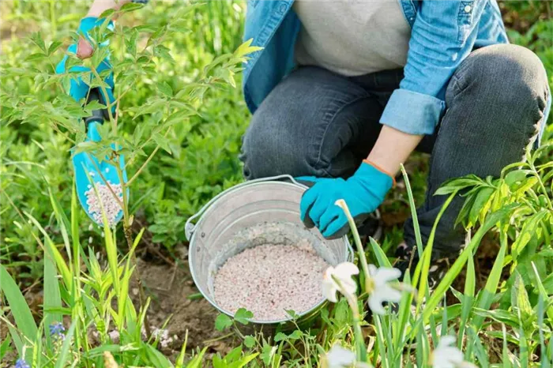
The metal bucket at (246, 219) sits 73.1in from the camera.
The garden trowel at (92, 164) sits 68.5in from the camera.
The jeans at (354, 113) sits 72.3in from the camera.
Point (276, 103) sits 73.4in from the camera.
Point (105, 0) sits 67.5in from the camera.
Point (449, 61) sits 66.0in from the camera.
